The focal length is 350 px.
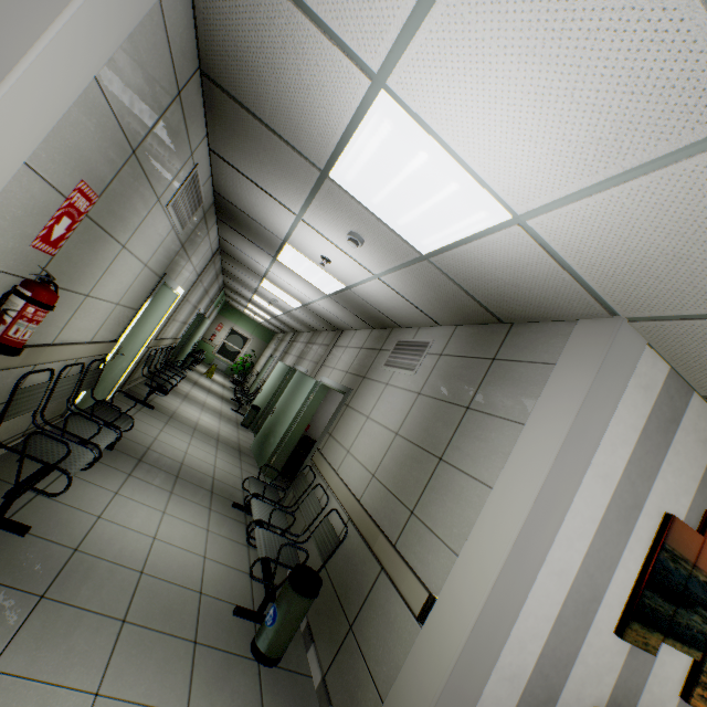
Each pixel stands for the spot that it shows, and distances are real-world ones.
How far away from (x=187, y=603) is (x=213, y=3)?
3850 millimetres

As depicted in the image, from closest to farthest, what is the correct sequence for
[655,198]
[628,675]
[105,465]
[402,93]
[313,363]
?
[655,198] → [402,93] → [628,675] → [105,465] → [313,363]

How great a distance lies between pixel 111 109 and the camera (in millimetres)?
1777

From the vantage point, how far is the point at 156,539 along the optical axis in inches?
127

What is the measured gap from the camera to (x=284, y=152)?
8.63 feet

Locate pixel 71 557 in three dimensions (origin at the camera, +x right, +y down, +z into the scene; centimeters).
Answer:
(-202, 146, 254)

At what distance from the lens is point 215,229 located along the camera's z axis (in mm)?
5672

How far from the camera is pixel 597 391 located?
2186 mm

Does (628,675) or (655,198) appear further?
(628,675)

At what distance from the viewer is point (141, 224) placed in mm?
2959

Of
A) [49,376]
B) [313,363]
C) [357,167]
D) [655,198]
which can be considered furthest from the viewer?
[313,363]

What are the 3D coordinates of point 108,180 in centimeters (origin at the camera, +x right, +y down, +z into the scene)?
(-148, -104, 213)

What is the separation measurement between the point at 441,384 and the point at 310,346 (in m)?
6.54

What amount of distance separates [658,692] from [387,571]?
2148 millimetres

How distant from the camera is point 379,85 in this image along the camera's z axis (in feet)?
5.52

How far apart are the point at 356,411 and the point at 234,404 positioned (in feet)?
27.6

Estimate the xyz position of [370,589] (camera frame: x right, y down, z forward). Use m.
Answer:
(0.13, 1.86, 2.79)

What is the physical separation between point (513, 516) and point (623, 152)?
74.5 inches

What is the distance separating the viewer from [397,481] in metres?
3.26

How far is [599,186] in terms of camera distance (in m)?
1.54

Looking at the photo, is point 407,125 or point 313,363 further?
point 313,363

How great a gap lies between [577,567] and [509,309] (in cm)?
185

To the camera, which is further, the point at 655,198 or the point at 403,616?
the point at 403,616
